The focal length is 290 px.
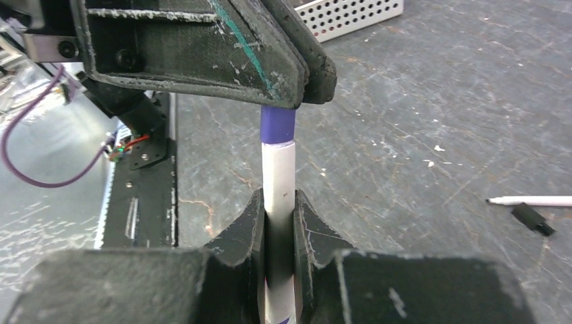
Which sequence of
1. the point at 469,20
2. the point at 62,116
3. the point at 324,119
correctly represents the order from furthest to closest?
the point at 62,116, the point at 469,20, the point at 324,119

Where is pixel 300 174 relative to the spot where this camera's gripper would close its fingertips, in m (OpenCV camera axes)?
(0.023, -0.001, 0.240)

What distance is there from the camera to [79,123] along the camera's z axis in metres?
0.646

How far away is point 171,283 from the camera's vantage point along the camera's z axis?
32mm

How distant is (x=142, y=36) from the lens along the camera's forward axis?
10.7cm

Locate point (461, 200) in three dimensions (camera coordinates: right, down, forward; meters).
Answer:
(0.189, 0.040, 0.308)

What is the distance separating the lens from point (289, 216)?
0.114 metres

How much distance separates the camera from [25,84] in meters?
0.885

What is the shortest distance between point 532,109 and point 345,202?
0.824 ft

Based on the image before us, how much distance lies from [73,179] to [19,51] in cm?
35.9

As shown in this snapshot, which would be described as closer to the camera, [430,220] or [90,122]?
[430,220]

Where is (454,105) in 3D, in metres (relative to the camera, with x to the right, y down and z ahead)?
(0.225, -0.076, 0.382)

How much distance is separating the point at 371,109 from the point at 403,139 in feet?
0.232

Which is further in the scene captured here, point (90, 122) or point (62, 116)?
point (62, 116)

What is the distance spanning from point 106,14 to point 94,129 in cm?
61.8

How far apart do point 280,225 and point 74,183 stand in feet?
1.809

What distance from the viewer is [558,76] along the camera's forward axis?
1.192ft

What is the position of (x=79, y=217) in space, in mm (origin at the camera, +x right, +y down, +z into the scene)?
(-328, 87, 461)

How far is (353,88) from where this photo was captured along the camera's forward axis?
45.8cm

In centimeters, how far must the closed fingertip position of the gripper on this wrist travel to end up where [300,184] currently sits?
23.2

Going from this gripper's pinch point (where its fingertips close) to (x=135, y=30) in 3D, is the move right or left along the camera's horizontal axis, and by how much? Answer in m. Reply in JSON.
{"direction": "left", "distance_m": 0.054}

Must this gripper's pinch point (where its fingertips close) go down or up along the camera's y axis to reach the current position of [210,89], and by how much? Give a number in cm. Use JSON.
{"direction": "up", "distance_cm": 4.1}

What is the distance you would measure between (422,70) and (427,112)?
0.088 meters

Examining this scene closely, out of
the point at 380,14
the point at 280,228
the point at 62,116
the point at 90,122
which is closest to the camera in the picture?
the point at 280,228

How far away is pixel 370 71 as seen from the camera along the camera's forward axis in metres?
0.471

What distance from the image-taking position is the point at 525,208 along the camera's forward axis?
27.6cm

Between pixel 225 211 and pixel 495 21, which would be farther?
pixel 495 21
